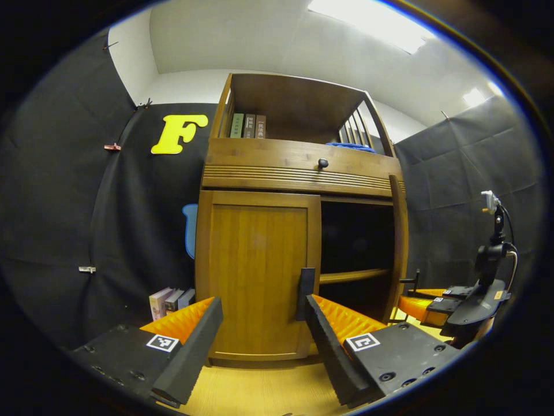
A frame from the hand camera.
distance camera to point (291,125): 90 centimeters
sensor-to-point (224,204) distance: 38 centimeters
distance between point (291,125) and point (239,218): 75 centimeters
